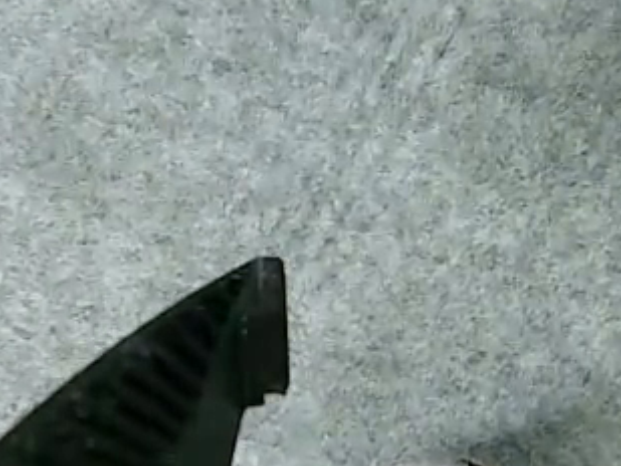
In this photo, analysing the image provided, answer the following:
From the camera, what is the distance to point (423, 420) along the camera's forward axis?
0.24m

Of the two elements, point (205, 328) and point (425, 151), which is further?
point (425, 151)

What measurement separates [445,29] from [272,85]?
0.04 m

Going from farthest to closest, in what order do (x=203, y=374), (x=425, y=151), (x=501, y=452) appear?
1. (x=501, y=452)
2. (x=425, y=151)
3. (x=203, y=374)

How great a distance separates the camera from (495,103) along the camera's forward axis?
20.4cm

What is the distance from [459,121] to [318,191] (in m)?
0.04

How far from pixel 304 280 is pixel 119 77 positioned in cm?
6.6

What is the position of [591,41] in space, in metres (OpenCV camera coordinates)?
(0.062, -0.042, 0.197)

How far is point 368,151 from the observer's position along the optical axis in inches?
8.29

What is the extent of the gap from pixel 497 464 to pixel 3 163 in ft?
0.48

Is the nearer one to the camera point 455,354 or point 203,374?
point 203,374

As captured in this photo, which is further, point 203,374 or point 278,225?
point 278,225

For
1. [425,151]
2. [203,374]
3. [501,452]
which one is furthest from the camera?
[501,452]

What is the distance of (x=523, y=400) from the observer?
0.24 meters

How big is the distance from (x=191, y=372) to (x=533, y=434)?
15.2 cm

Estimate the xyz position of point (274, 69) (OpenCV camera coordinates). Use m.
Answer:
(-0.008, -0.037, 0.204)

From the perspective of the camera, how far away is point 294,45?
201 millimetres

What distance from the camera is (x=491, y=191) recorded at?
0.698 feet

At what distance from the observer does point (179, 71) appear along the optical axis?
20.5cm

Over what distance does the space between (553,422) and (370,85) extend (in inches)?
3.95

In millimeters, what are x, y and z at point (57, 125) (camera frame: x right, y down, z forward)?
(-59, -25, 212)

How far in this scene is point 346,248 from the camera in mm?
221

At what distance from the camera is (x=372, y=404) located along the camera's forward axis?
9.30 inches
